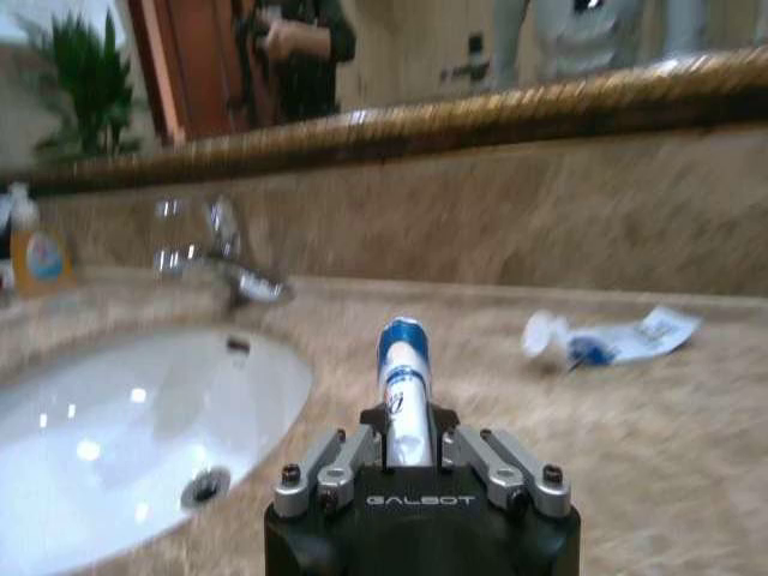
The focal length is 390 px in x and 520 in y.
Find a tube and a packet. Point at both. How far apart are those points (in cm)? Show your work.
Tube: at (403, 384), depth: about 21.7 cm
Packet: at (612, 335), depth: about 36.5 cm
Difference in the image plane: about 20.3 cm
Depth difference = 36.5 - 21.7 = 14.8 cm
Total distance = sqrt(difference in the image plane^2 + depth difference^2) = sqrt(20.3^2 + 14.8^2) = 25.1 cm
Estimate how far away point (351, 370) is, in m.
0.383
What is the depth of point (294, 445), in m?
0.302
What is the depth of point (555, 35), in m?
1.064
